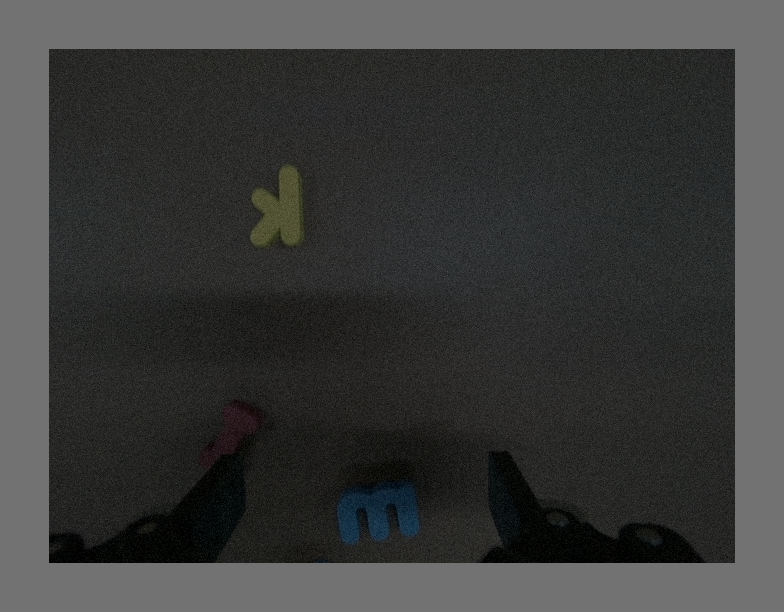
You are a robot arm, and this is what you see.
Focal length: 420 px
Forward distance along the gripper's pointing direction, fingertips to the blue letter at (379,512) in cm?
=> 2.0 cm
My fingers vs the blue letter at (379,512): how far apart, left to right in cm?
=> right: 0.4 cm
